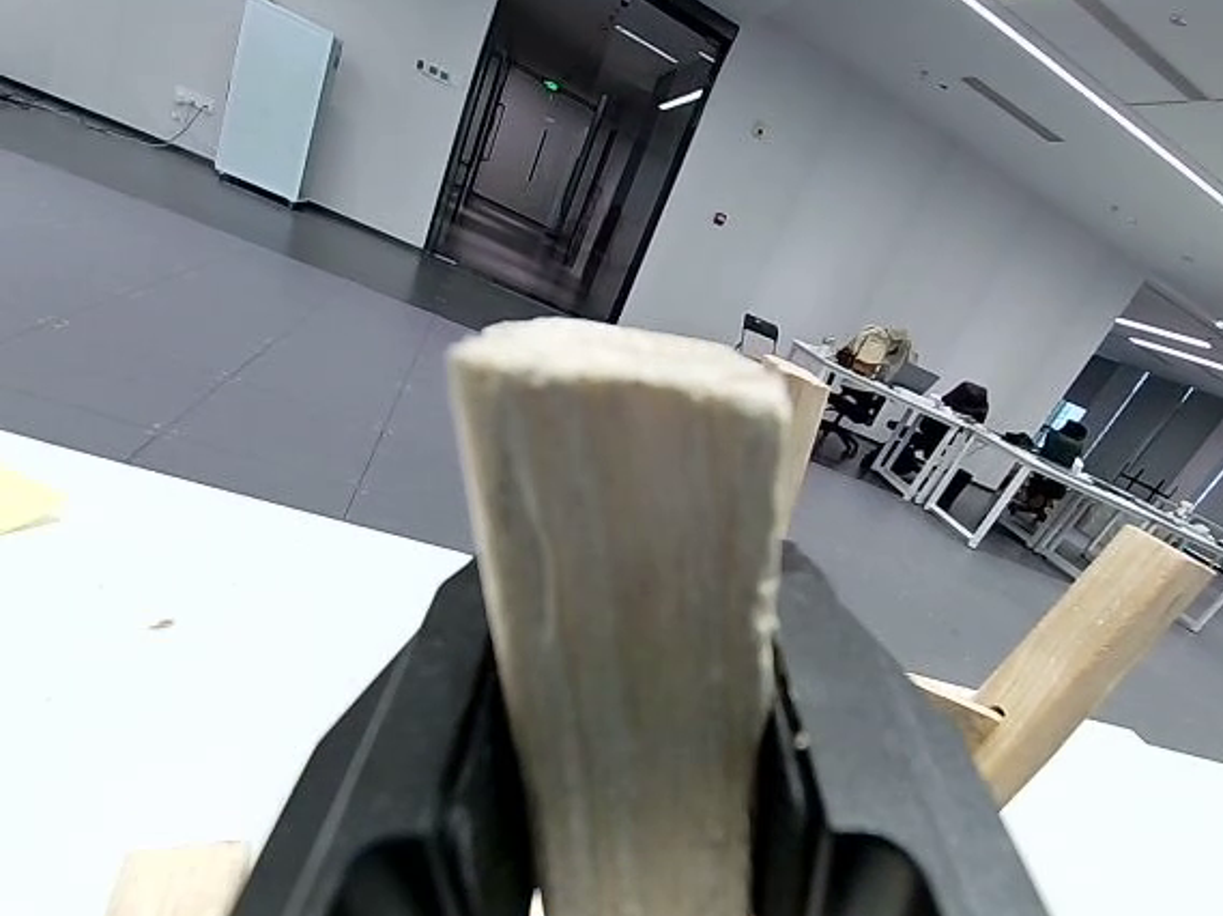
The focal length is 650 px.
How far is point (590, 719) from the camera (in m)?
0.06
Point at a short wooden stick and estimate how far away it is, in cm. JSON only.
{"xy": [624, 450], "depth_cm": 5.4}
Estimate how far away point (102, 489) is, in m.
0.37
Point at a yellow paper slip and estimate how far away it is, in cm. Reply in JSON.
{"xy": [46, 504], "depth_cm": 34.3}
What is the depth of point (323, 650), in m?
0.34
